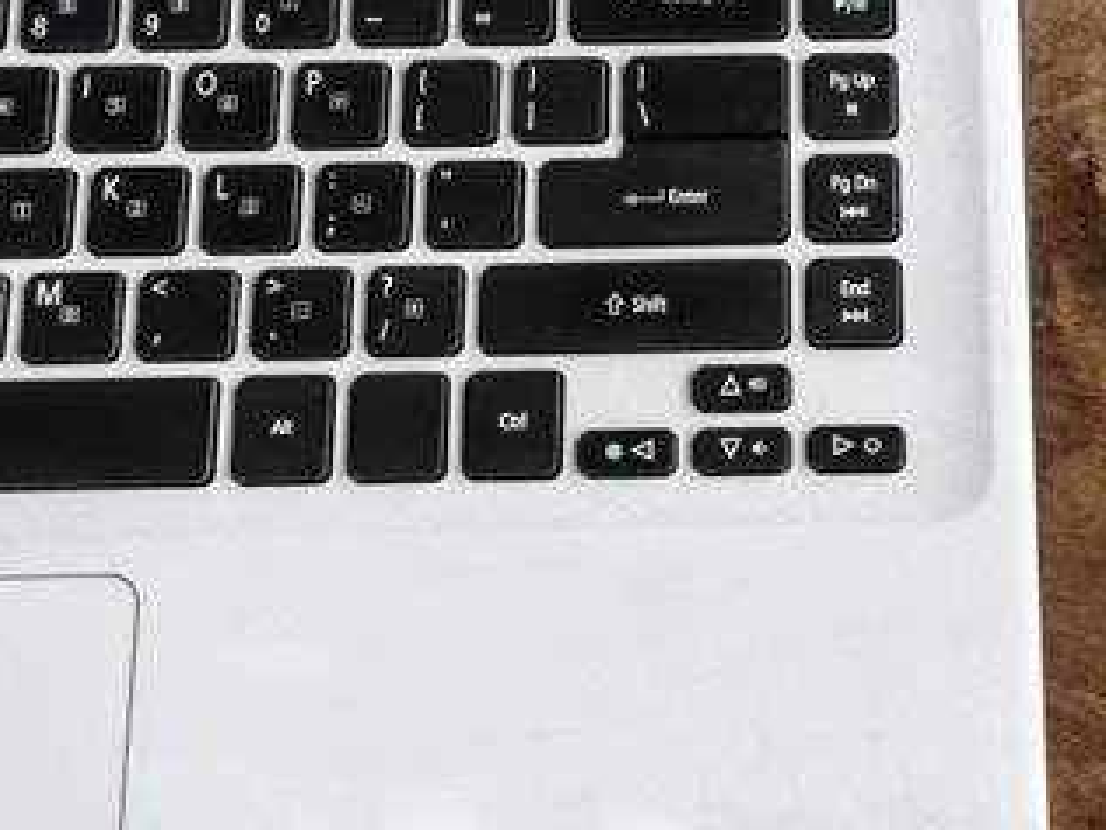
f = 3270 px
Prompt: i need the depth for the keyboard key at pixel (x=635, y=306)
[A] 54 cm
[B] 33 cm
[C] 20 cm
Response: [A]

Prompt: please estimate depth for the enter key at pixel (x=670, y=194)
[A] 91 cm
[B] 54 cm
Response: [B]

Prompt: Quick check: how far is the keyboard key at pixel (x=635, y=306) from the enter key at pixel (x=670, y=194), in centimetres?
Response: 2 cm

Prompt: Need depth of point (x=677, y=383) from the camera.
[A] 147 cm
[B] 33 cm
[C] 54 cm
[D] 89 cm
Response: [C]

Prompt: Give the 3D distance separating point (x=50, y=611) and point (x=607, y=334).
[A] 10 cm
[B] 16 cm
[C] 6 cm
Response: [A]

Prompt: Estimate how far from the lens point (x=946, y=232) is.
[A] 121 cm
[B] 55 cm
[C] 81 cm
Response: [B]

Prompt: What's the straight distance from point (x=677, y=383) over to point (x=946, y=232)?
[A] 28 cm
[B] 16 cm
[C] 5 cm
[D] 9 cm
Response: [C]

